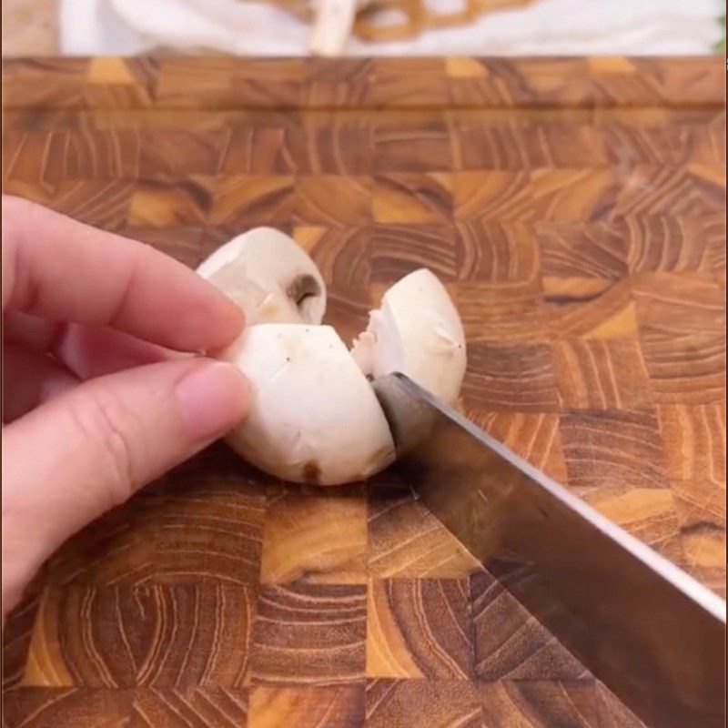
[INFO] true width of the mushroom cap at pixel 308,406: 0.034 metres
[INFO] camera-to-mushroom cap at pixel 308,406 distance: 0.266 metres
